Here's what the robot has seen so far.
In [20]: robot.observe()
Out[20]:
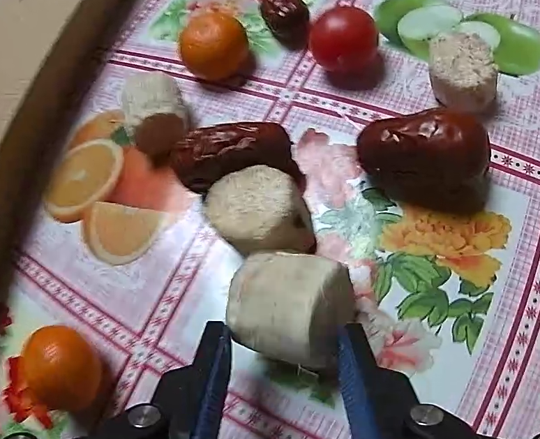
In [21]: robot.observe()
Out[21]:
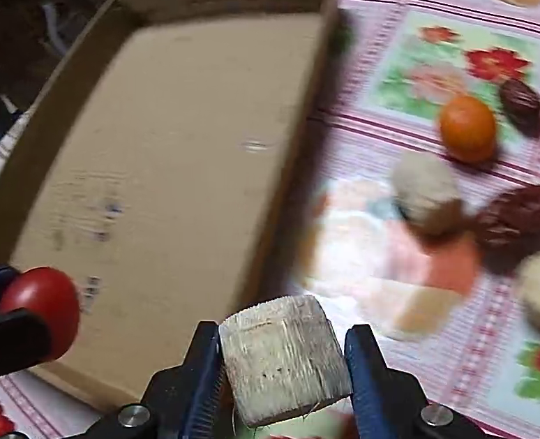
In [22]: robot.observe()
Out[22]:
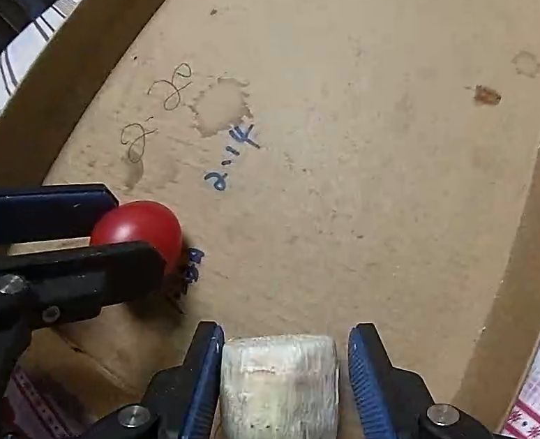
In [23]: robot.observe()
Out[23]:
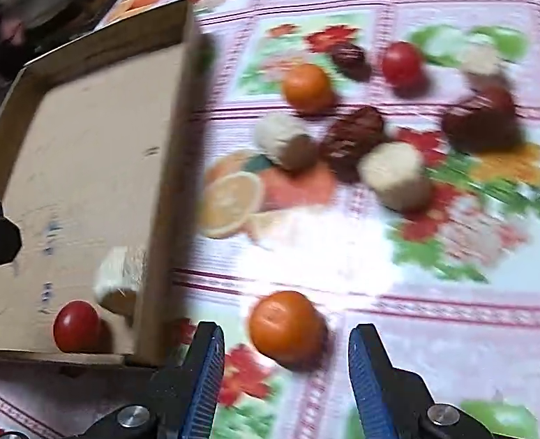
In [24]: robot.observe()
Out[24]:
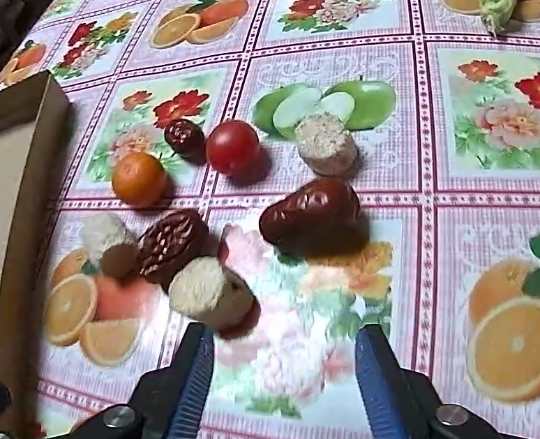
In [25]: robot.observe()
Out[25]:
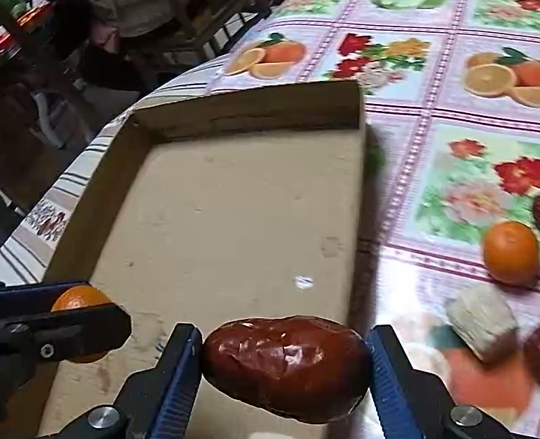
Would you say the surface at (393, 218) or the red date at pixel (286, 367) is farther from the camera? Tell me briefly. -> The farther one is the surface at (393, 218).
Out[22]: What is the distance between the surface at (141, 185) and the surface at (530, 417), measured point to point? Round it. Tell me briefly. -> They're about 17 centimetres apart.
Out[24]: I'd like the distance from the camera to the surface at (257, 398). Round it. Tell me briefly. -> Looks like 18 centimetres.
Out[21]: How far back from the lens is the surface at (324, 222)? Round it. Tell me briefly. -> Roughly 22 centimetres from the viewpoint.
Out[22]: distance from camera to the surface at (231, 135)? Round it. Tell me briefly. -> Estimated at 16 centimetres.
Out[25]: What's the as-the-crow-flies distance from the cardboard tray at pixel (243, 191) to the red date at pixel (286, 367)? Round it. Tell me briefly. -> Around 22 centimetres.
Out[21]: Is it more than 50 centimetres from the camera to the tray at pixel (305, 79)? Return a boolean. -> False
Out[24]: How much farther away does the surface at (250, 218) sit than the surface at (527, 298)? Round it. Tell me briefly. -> It's 6 centimetres farther away.
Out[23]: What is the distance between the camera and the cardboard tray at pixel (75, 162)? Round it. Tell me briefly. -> Close to 33 centimetres.
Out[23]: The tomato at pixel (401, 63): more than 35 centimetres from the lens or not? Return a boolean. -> False
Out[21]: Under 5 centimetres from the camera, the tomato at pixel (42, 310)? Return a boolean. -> False
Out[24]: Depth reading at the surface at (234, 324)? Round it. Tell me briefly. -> Its depth is about 20 centimetres.
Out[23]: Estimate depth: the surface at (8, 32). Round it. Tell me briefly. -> 120 centimetres.
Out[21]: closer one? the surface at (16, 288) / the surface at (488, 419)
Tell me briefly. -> It's the surface at (16, 288).
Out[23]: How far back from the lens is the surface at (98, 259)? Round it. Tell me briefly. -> Close to 27 centimetres.
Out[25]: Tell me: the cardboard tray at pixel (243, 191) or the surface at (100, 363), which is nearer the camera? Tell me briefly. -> Going with the surface at (100, 363).
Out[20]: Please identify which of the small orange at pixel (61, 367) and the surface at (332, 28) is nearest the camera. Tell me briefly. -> The small orange at pixel (61, 367) is nearer the lens.
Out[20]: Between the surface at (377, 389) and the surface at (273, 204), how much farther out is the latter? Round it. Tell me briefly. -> Roughly 5 centimetres farther from the camera.
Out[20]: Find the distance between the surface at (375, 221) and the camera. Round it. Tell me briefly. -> Estimated at 15 centimetres.
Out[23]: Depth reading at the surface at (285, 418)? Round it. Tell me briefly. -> 19 centimetres.
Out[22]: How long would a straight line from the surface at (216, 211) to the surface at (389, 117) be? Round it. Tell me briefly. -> Looks like 7 centimetres.
